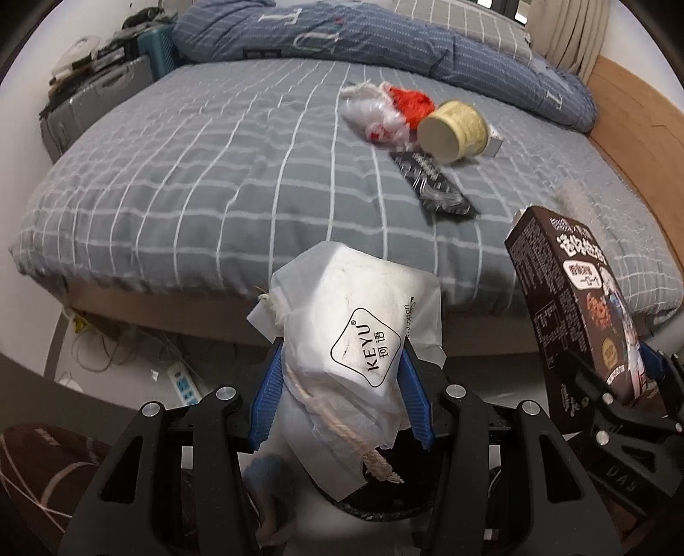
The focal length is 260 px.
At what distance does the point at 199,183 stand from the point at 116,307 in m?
0.34

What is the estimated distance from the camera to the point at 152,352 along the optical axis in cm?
61.1

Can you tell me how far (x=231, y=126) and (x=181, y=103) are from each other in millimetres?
248

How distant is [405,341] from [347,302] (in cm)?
2.9

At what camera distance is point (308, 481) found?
477 millimetres

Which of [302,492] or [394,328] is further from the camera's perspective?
[302,492]

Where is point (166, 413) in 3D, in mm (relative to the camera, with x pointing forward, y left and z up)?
(62, 54, -42)

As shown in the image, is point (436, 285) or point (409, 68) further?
point (409, 68)

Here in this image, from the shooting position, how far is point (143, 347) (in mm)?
616

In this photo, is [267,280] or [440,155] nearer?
[267,280]

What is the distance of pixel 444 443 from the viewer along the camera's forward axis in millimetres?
59

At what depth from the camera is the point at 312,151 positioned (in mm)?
258

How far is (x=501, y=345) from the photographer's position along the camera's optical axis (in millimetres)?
390

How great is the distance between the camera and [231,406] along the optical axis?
0.222 ft

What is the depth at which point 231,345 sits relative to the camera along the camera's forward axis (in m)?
0.66

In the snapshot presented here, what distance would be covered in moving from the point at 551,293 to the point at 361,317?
0.12 meters

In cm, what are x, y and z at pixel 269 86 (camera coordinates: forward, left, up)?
(43.6, 14.9, 41.7)
